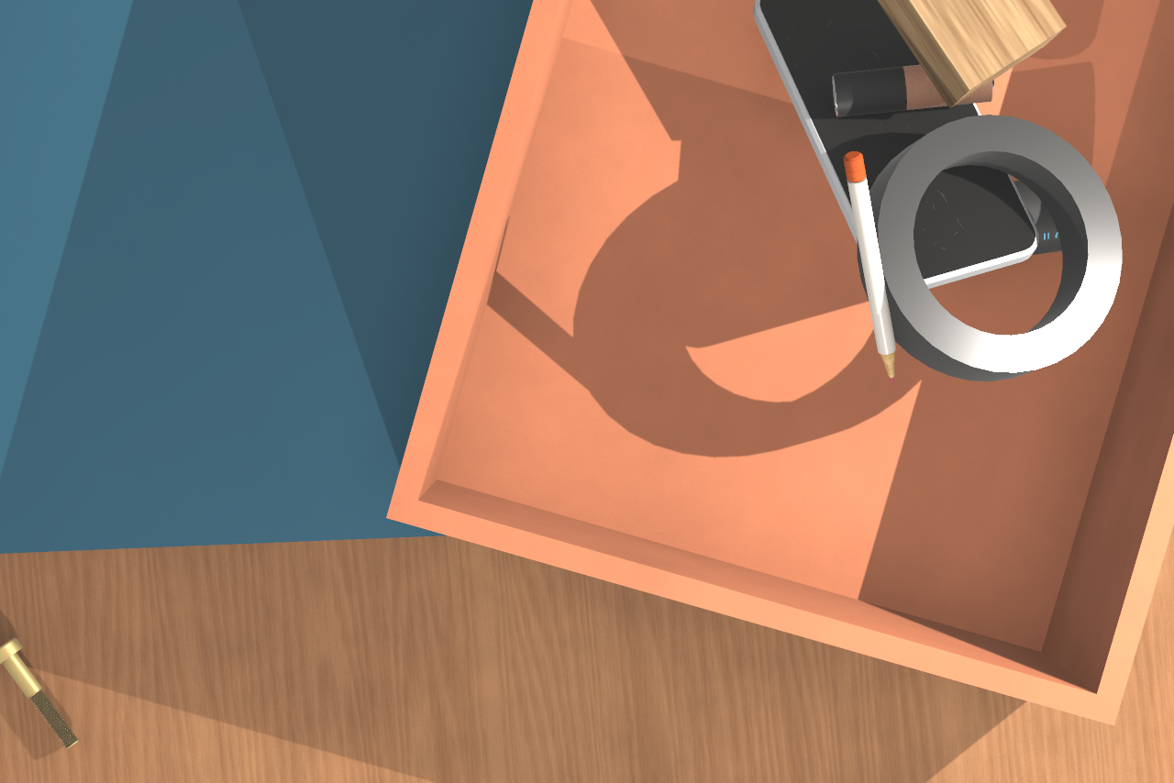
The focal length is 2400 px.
(1) In this picture, how far from the camera is the bolt at (34, 690)?
Solution: approx. 106.0 centimetres
(2) What's the depth to the battery at (891, 91)?
Solution: approx. 99.5 centimetres
(3) What is the direct line distance between the bolt at (34, 690) and the battery at (891, 91)?
Solution: approx. 45.6 centimetres
(4) What's the distance to the pen at (870, 259) from the camera position?
Solution: approx. 94.6 centimetres
(5) The pen at (870, 259) from point (499, 501), distance?
Solution: approx. 20.4 centimetres
(6) how far between point (732, 43) and point (692, 126)
Solution: approx. 4.0 centimetres
(7) Work out how far point (732, 43) is from the camera's viewpoint.
Solution: approx. 105.7 centimetres
